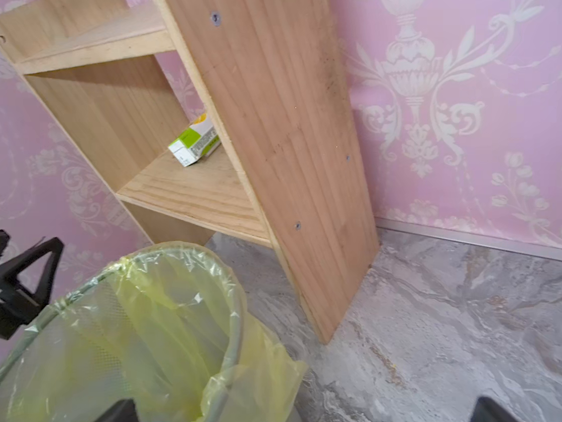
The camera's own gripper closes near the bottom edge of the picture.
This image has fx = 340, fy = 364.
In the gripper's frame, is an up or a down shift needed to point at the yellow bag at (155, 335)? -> down
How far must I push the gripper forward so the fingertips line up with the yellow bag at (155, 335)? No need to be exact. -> 9 inches
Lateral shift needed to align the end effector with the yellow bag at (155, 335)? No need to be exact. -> left by 6 inches
